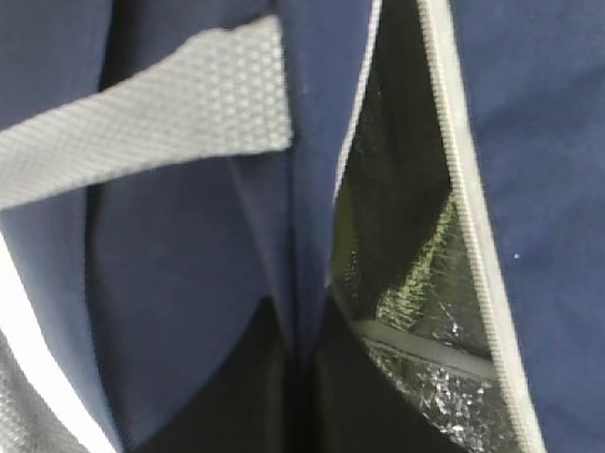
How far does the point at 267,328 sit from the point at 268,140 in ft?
0.109

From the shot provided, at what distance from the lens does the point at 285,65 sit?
0.108m

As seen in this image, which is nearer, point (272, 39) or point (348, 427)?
point (348, 427)

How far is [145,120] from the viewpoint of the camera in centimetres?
11.8

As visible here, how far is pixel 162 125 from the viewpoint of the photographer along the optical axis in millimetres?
116

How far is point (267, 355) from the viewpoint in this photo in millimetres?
94

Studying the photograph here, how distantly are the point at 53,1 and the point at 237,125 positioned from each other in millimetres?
90

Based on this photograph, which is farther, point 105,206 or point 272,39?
point 105,206

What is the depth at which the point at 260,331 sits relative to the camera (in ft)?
0.333

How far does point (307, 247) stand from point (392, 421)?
0.142 ft

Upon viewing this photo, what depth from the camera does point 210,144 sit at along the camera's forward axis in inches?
4.44

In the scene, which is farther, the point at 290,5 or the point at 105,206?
the point at 105,206

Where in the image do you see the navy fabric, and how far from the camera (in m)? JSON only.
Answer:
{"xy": [190, 237], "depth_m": 0.149}

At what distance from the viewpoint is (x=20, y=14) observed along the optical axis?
0.564 feet

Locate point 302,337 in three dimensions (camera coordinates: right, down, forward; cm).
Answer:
(0.0, 1.8, 10.3)

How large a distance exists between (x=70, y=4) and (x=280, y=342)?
116mm

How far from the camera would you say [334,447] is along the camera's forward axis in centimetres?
7.2

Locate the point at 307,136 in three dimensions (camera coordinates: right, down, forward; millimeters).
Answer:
(1, -16, 111)
